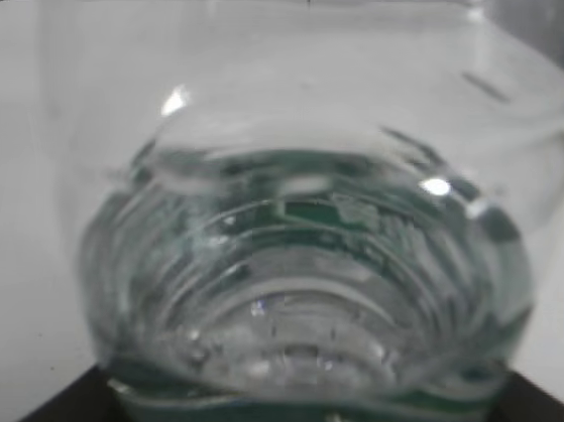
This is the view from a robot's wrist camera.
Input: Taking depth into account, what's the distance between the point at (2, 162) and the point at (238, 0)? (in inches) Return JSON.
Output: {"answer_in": 19.3}
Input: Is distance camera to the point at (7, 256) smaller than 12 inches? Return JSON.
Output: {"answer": true}
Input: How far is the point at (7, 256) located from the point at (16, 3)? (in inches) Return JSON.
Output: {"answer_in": 21.7}
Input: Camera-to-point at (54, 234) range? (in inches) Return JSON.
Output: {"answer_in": 8.8}
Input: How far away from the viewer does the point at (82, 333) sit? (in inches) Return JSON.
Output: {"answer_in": 6.9}
